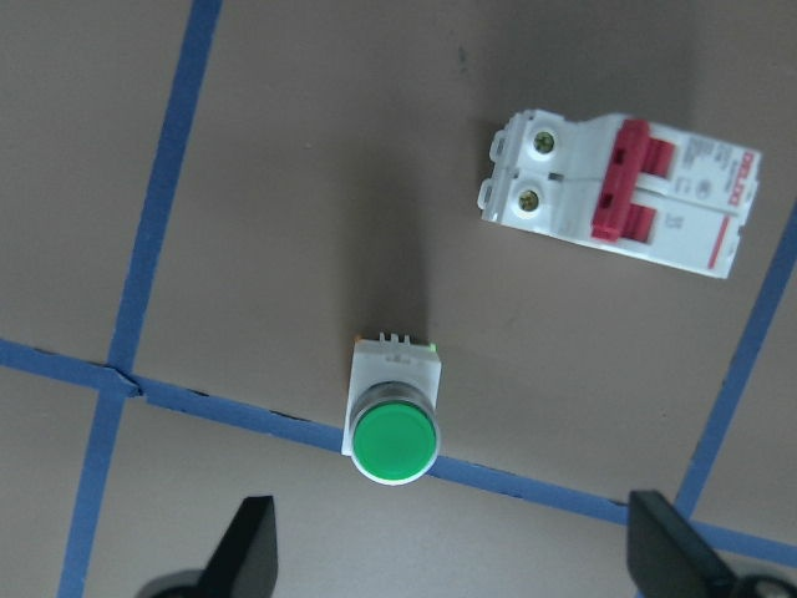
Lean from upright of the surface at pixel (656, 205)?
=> approximately 80 degrees
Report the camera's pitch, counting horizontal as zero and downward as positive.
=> approximately 79 degrees
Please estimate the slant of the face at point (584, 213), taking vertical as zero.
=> approximately 3 degrees
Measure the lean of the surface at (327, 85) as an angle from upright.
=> approximately 90 degrees
